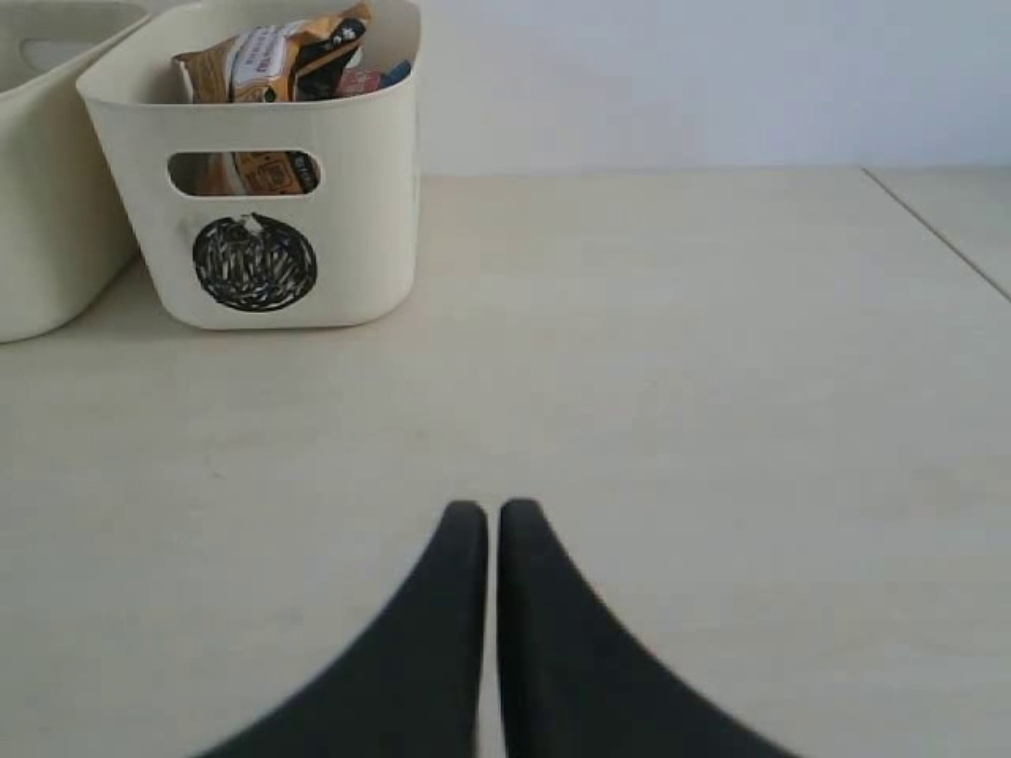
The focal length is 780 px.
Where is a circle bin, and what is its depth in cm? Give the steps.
Pixel: (338, 243)
Edge pixels: (111, 165), (417, 165)
Apparent span = 417 - 111 = 306 px
Physical span ≈ 16.2 cm
Distance from the camera = focal length × physical span / apparent span = 780 × 16.2 / 306 = 41.3 cm
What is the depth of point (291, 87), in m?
0.470
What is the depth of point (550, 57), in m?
0.620
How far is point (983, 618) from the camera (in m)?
0.315
